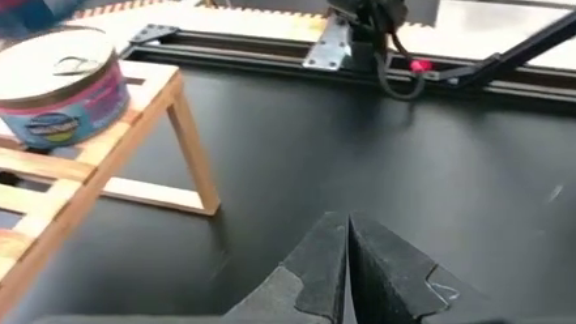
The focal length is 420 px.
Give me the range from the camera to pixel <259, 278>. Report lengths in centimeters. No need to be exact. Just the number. 39
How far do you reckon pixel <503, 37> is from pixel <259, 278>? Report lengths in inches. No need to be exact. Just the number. 20
